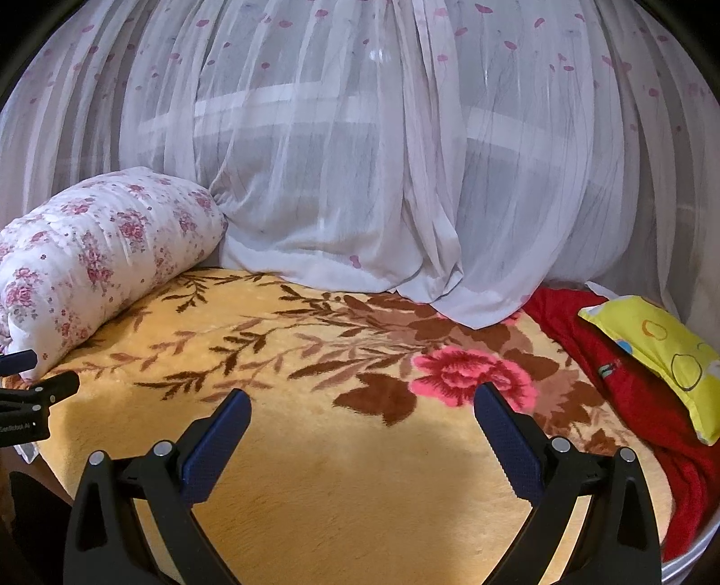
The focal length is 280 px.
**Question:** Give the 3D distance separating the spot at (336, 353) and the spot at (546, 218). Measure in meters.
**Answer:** About 0.51m apart.

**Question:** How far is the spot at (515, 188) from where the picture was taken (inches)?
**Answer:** It's roughly 20in from the lens.

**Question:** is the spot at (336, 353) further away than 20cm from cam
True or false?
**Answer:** true

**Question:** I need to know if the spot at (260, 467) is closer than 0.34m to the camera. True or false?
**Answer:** true

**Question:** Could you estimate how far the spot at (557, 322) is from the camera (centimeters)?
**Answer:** Depth: 50cm.

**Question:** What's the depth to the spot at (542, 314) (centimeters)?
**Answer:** 54cm.

